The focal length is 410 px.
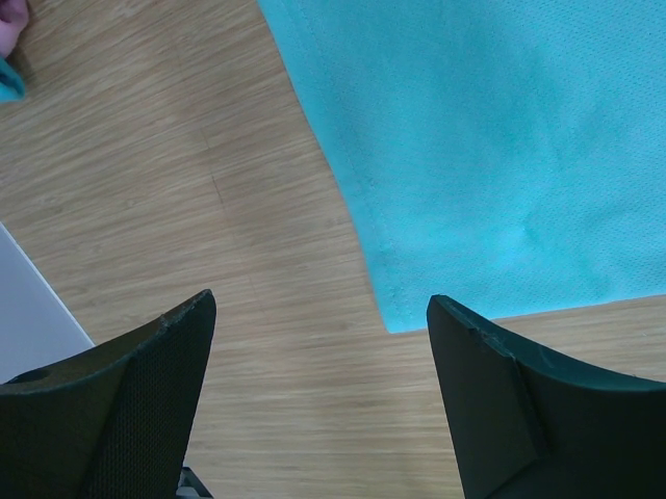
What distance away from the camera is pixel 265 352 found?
282mm

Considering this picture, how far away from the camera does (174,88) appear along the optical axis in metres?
0.202

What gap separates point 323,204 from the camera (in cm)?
21.3

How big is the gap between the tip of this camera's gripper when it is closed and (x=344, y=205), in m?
0.075

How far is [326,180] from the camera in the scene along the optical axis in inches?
8.12

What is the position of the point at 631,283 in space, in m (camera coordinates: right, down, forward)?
(0.136, 0.014, 0.185)

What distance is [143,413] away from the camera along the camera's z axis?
91mm

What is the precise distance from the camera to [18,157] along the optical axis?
25.1 centimetres

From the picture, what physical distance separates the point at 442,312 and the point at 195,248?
0.170m

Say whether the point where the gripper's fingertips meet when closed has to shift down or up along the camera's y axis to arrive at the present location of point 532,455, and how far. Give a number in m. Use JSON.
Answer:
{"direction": "down", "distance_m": 0.021}

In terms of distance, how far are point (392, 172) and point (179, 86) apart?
0.373 ft

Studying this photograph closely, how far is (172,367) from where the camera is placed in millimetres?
108

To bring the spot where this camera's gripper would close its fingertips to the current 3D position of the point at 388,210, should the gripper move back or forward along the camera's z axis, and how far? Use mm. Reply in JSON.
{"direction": "forward", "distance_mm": 55}

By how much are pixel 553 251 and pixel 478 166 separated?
5.5cm

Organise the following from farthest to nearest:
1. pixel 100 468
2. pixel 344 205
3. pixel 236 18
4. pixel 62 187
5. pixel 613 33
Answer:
pixel 62 187, pixel 344 205, pixel 236 18, pixel 613 33, pixel 100 468

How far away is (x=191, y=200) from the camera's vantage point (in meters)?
0.234

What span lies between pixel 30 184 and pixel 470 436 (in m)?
0.292

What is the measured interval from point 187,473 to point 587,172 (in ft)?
1.393

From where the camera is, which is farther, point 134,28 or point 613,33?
point 134,28

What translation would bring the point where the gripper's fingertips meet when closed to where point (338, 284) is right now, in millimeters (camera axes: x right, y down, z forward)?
(6, 1, 87)

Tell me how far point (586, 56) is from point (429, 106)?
0.197 ft

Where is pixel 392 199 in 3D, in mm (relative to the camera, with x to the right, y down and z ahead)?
(29, -26, 201)

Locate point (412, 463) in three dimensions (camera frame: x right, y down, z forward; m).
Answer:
(0.058, 0.157, 0.301)

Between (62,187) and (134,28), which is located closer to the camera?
(134,28)

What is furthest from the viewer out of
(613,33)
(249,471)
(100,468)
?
(249,471)

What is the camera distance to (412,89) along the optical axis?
0.571 feet

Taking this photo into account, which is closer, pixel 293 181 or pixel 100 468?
pixel 100 468
